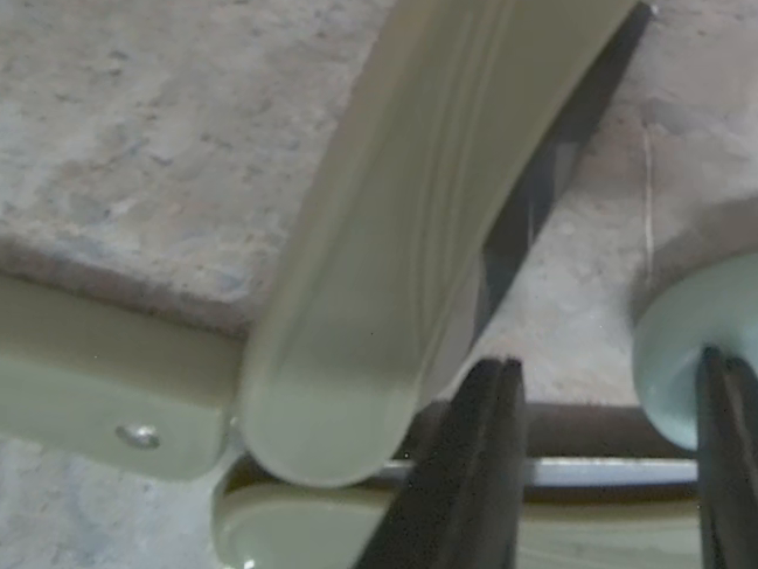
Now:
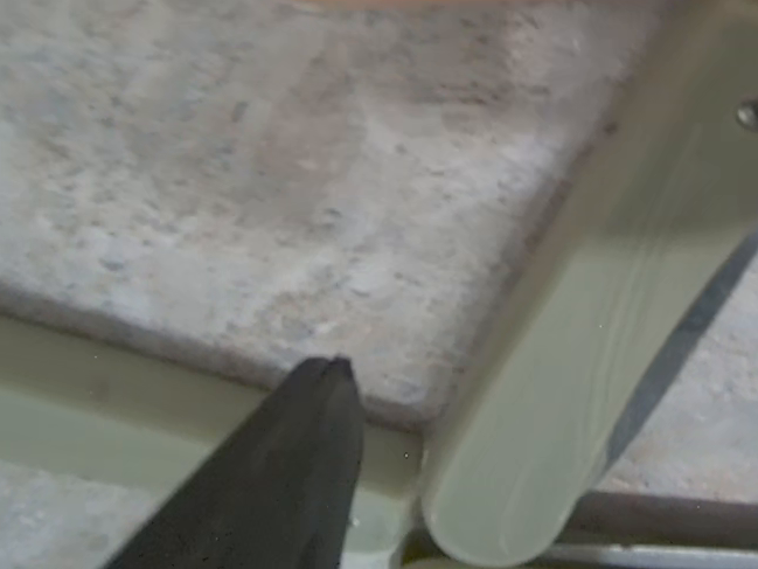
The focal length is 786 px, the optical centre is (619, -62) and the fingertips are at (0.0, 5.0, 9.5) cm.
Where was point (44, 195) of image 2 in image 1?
out of view
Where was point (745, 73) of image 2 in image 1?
out of view
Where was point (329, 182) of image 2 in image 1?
[112, 16]
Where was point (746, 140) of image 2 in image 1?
out of view
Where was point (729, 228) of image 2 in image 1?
[575, 52]
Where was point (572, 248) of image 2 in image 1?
[388, 79]
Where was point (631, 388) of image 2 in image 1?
[468, 265]
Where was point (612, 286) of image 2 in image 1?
[435, 129]
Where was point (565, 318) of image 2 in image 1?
[382, 172]
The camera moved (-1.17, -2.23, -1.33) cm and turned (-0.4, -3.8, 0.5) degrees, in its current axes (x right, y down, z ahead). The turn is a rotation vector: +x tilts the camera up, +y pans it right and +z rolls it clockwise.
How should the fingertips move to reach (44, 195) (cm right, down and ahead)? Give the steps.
Match in image 1: out of view, so can't triangulate
Estimated depth ≈ 10.7 cm
Right of the camera ≈ -7.8 cm
Down from the camera ≈ 3.3 cm
Offset = (right, down, depth) - fingertips = (-7.8, 3.3, 10.7) - (0.0, 5.0, 9.5) = (-7.8, -1.7, 1.2) cm
Between the fingers? no
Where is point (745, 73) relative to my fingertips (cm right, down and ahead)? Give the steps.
Match in image 1: out of view, so can't triangulate
Estimated depth ≈ 8.2 cm
Right of the camera = (x - centre x) × depth / focal length = (745 - 619) × 8.2 / 786 = 1.3 cm
Down from the camera = (y - centre y) × depth / focal length = (73 - (-62)) × 8.2 / 786 = 1.4 cm
Offset = (right, down, depth) - fingertips = (1.3, 1.4, 8.2) - (0.0, 5.0, 9.5) = (1.3, -3.6, -1.3) cm
Between the fingers? no
